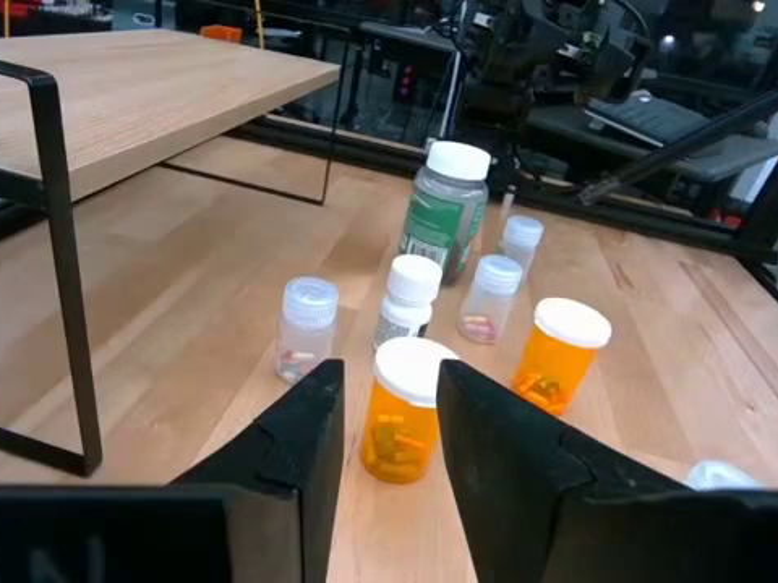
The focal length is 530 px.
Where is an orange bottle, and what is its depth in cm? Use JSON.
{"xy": [406, 412], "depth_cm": 24.7}
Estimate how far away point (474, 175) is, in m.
0.401
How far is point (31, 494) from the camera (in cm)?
3.4
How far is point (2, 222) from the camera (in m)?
0.429
